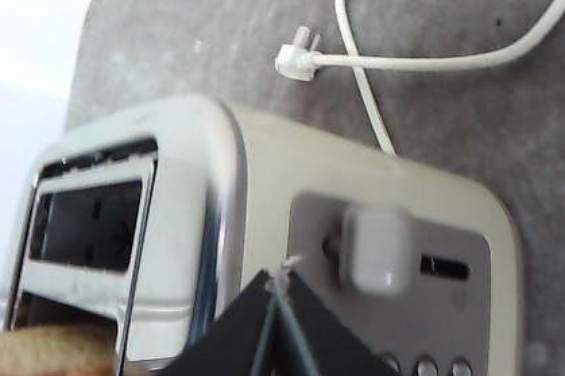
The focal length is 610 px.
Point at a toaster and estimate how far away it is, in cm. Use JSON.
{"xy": [161, 204], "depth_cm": 21.4}
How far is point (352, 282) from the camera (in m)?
0.198
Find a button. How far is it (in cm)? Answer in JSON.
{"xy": [460, 375], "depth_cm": 24.4}
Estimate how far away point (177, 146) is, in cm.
21.5
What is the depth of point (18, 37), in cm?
132.4
